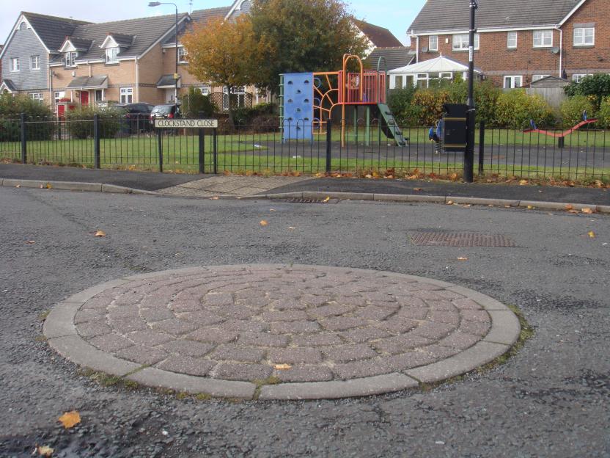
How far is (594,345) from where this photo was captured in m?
4.27

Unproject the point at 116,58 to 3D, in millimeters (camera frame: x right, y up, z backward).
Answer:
(-16256, 14735, -56562)

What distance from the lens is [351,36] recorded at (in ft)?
136

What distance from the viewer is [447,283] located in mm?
5730

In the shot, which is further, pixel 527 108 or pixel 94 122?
pixel 527 108

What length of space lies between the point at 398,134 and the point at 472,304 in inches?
681

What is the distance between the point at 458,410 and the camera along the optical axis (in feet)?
10.8

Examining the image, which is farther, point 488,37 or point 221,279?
point 488,37

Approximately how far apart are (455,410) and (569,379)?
842mm

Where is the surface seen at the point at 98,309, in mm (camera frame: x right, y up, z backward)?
(-1513, -589, -4797)

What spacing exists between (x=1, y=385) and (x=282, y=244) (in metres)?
4.30

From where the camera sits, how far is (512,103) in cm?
3216

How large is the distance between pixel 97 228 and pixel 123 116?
56.7 ft

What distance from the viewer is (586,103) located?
31.1 meters

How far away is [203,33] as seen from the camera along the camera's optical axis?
3934 cm

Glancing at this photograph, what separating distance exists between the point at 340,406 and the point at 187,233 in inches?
206

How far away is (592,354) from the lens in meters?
4.11

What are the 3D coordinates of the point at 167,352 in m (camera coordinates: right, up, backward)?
(-0.83, -0.74, -3.94)

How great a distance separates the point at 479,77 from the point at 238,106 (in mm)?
15748

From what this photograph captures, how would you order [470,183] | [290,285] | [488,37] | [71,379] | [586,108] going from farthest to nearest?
[488,37], [586,108], [470,183], [290,285], [71,379]

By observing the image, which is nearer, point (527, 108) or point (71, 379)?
point (71, 379)

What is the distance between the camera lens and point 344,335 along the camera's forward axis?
4211 mm

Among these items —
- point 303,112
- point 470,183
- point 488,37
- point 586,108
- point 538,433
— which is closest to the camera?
point 538,433
